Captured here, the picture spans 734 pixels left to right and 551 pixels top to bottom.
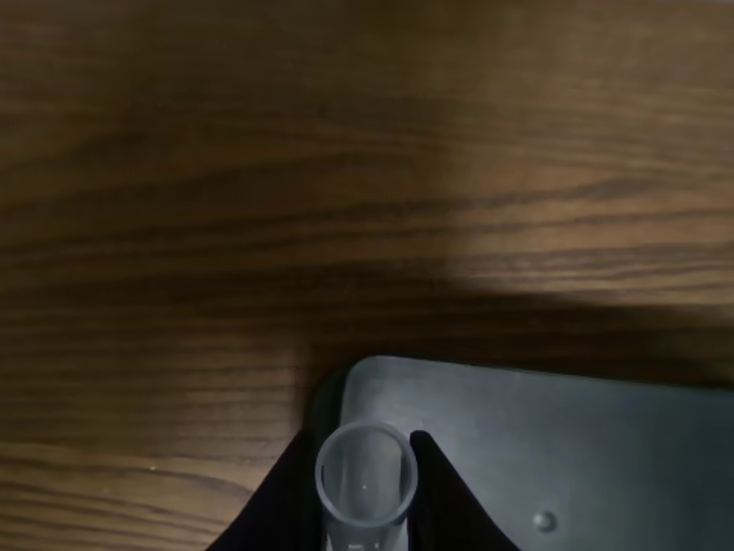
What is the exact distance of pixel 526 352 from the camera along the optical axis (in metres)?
0.188

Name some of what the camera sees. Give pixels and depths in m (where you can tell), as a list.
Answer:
- clear test tube [369,473]
- tray [572,446]: 0.188 m

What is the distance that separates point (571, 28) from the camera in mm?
186

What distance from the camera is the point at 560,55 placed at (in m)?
0.186

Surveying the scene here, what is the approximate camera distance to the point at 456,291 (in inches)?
7.35

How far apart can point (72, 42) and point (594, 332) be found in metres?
0.222

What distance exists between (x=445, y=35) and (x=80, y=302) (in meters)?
0.168

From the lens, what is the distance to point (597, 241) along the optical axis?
18.8 centimetres

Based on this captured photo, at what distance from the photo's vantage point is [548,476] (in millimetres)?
188

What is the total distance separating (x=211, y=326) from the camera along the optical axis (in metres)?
0.184

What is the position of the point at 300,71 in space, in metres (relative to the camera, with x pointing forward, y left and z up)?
(0.183, 0.025, 0.075)

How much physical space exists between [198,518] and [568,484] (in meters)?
0.141

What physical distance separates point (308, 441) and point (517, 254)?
124 millimetres

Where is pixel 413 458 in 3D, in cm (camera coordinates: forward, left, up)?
(8.2, -0.8, -3.0)

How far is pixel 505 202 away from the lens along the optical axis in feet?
0.612
